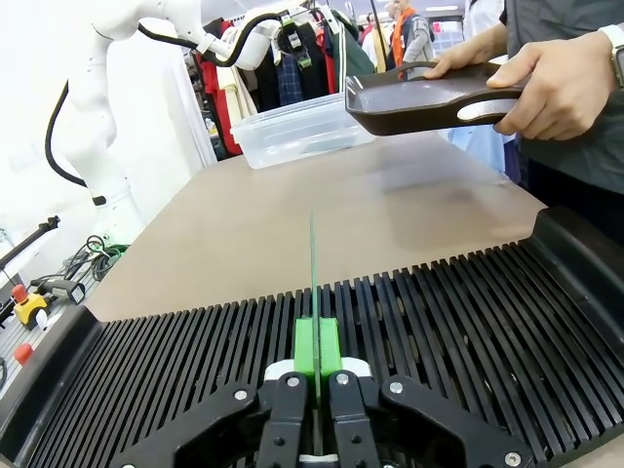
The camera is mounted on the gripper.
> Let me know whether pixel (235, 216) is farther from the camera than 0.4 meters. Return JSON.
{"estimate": true}
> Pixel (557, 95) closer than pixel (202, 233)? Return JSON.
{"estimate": true}
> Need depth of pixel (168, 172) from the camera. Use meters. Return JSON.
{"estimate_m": 1.837}
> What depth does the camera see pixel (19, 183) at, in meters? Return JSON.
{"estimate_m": 1.823}
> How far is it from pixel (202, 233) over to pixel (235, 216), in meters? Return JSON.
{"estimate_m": 0.056}
